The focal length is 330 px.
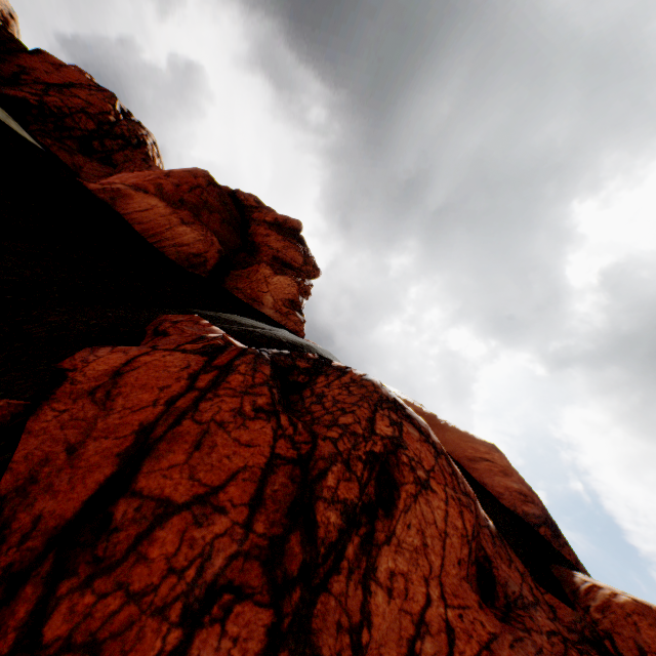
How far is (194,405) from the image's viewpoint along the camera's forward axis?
388 cm

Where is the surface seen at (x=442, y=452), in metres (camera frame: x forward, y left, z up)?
(4.68, -1.63, -1.78)

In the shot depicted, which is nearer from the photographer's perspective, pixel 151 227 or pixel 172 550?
pixel 172 550

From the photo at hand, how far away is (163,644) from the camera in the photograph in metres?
2.17

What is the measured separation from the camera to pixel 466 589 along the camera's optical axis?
12.0 ft

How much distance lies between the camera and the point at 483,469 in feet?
24.8

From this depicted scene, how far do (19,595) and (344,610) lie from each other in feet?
8.50

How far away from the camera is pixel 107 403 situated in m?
4.08

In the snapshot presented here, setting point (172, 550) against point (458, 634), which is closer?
point (172, 550)

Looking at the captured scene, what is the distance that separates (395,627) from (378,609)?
0.27m

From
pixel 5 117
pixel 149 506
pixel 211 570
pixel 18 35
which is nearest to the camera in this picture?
pixel 211 570

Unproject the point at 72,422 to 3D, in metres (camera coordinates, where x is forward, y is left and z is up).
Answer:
(3.88, 3.02, -1.12)

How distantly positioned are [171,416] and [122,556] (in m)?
1.38

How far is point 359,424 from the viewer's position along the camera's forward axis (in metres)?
4.04

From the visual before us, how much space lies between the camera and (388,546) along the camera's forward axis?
3.39 meters

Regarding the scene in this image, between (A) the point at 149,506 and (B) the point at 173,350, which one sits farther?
(B) the point at 173,350

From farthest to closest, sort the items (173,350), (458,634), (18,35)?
(18,35)
(173,350)
(458,634)

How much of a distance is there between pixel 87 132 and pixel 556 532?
38191mm

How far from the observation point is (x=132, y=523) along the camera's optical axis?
2830 millimetres

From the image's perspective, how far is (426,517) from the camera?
3.76m

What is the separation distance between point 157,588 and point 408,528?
245 centimetres

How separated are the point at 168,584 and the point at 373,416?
2.66 meters

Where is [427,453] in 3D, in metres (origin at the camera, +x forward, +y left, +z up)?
(4.38, -1.34, -1.68)
